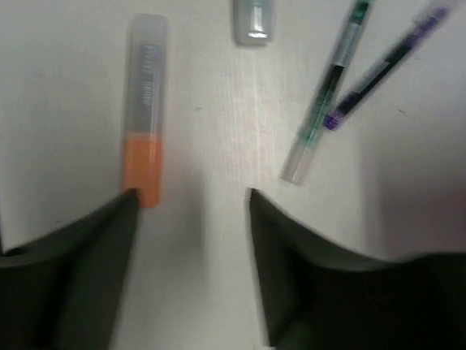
**Question:** Robot, how far forward along the approach axis is the marker at (300,156) from your fingertips? A rough figure will do.
**Answer:** Measured along the approach axis, the fingertips are short of the marker at (300,156) by 58 mm.

**Question:** On which side, left or right, of the fingers is the marker at (300,156)?
**Answer:** To line up with the marker at (300,156), the gripper must shift right.

